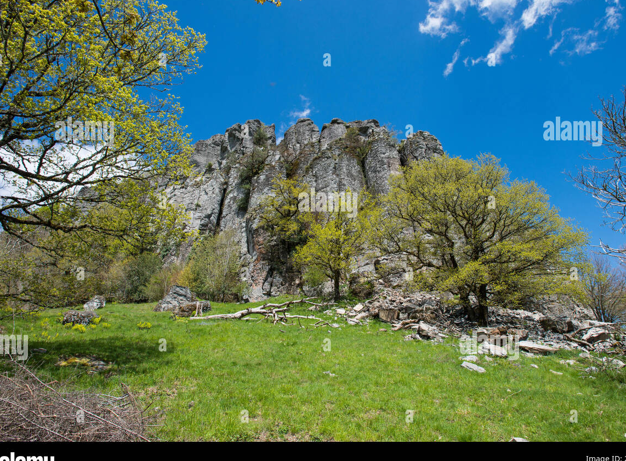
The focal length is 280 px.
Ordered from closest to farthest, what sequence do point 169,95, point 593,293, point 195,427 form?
point 195,427
point 169,95
point 593,293

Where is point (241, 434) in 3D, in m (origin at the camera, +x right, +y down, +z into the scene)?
(-1.27, 3.68, 5.16)

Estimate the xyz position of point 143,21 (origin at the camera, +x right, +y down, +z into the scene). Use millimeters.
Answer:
(-5633, -7008, 9614)

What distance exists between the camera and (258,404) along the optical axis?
6426 millimetres

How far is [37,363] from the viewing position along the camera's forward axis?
7.78m

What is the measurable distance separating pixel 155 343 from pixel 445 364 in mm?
10834

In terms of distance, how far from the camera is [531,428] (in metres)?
5.81

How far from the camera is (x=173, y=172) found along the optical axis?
9717mm

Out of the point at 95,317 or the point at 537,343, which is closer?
the point at 537,343

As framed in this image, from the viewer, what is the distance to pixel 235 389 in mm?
7242

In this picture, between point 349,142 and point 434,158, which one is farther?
point 349,142

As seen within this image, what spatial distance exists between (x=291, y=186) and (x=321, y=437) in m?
31.2

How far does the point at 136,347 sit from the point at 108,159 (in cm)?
656

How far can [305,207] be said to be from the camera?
34.9 meters

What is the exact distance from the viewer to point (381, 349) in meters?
11.4

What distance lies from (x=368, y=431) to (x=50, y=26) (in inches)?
476

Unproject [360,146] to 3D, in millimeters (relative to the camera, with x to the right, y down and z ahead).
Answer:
(7525, -13095, 42861)

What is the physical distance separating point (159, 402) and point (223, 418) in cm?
166

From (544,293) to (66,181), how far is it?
20.7 metres

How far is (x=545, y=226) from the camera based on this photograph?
15179 millimetres

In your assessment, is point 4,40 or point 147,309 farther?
point 147,309

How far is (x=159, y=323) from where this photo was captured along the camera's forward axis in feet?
49.8

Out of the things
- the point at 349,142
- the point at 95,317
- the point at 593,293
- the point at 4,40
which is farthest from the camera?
the point at 349,142
